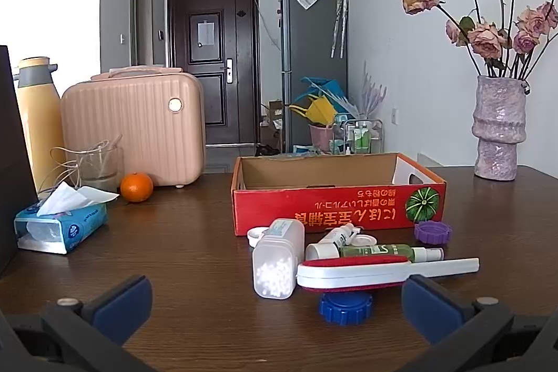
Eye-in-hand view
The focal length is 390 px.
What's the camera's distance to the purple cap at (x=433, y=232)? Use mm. Roughly 525 mm.
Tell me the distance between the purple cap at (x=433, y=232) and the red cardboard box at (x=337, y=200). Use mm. Roughly 147 mm.
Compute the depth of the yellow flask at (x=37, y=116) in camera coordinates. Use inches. Roughly 28.9 in.
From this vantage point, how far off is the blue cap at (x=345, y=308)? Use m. Roughly 0.367 m.
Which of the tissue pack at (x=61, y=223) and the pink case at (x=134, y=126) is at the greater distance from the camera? The pink case.
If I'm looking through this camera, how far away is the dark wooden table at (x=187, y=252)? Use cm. Roughly 52.6 cm.
